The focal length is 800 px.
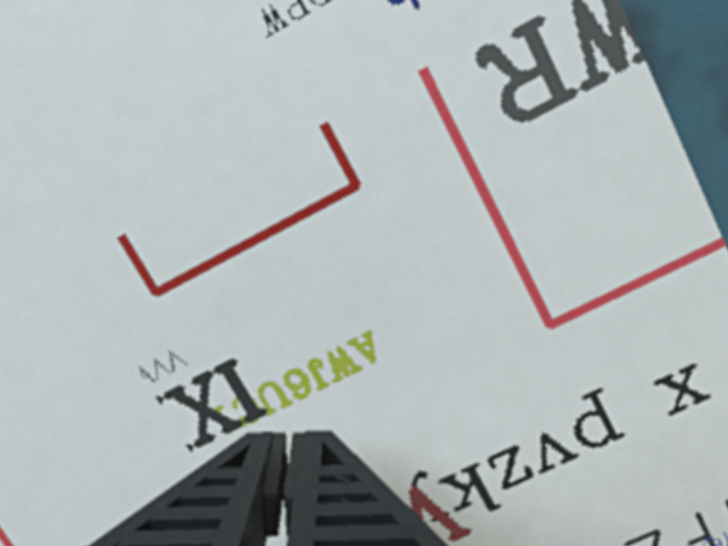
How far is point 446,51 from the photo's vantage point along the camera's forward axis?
135 mm

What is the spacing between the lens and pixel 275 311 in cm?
14.7

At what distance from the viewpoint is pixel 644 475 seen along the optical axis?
0.153 m

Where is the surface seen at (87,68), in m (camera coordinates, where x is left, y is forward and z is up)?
(0.048, 0.137, 0.035)

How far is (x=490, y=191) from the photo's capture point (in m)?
0.141

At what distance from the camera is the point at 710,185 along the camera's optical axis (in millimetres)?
140

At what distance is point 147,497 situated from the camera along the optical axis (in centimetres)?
15.6

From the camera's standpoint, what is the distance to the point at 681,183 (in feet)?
0.459

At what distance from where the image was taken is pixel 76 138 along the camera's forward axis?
140 millimetres

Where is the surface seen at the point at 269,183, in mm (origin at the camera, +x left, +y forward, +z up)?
(17, 141, 16)

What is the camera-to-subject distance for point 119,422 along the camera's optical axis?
153mm

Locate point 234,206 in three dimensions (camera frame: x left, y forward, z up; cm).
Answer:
(2.3, 14.2, 1.2)
